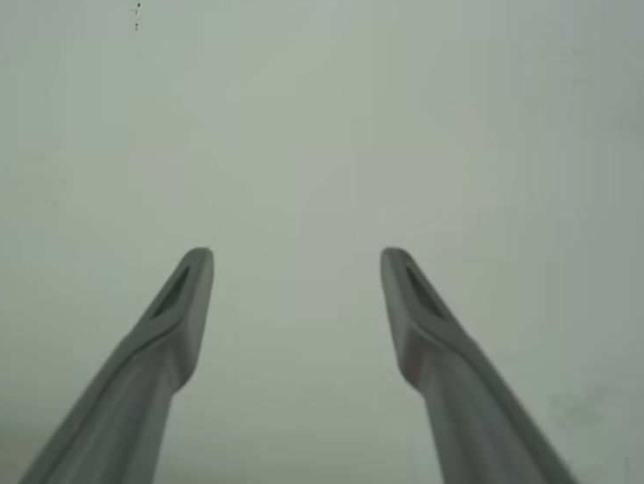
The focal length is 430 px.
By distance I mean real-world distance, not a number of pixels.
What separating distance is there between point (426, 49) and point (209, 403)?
54.4 centimetres

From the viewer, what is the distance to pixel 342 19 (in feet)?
1.74

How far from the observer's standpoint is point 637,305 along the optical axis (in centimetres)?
54.3

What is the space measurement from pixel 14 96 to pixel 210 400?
1.663ft

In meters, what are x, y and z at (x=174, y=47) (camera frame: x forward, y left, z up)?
(0.542, 0.195, 0.257)

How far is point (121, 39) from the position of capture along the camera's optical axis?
0.54 m

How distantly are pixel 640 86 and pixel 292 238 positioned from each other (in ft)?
1.49

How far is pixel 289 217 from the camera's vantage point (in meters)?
0.55

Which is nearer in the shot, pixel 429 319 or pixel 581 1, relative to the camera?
pixel 429 319

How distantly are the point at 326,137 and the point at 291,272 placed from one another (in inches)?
7.13

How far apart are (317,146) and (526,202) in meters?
0.27

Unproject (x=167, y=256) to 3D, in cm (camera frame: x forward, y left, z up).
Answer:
(56.4, 21.1, -1.9)

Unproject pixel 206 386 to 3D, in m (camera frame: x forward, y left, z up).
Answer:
(0.579, 0.160, -0.200)

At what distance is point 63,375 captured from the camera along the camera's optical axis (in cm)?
58.8

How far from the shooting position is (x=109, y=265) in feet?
1.87

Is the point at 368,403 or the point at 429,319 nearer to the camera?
the point at 429,319

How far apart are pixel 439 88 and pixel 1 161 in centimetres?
60.5

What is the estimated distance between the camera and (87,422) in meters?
0.06

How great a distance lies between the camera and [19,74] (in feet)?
1.81

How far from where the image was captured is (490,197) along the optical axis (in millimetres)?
538

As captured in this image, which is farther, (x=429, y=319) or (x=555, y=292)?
(x=555, y=292)
